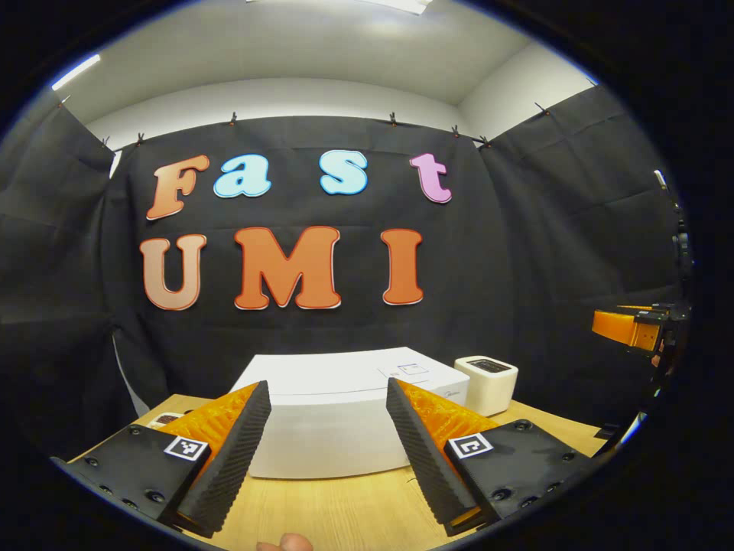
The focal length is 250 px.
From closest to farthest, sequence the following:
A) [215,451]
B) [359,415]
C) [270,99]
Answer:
[215,451] < [359,415] < [270,99]

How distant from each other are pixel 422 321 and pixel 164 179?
1247 mm

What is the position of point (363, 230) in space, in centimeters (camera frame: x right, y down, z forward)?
(-0.9, -18.1, 86.1)

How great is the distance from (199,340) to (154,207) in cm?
64.1

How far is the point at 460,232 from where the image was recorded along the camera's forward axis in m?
0.961

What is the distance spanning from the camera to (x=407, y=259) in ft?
2.948

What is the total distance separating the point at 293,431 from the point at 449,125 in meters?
1.559

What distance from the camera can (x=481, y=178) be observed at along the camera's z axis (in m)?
1.008

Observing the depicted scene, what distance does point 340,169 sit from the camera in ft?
2.816

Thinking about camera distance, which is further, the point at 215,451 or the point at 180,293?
the point at 180,293

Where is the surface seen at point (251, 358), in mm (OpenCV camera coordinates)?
(-397, 338, 751)

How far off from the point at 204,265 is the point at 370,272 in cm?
59.0

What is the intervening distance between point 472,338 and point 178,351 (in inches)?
45.69

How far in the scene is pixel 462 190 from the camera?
982mm

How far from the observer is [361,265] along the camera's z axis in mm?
856

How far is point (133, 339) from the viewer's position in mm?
626

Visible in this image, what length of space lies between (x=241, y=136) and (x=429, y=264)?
3.361ft

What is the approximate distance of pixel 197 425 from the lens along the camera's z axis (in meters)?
0.069

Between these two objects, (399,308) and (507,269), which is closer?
(399,308)

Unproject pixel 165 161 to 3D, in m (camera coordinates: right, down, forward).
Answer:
(-0.864, -0.603, 0.703)

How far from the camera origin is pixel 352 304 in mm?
843

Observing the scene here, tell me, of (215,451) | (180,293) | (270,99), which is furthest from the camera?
(270,99)
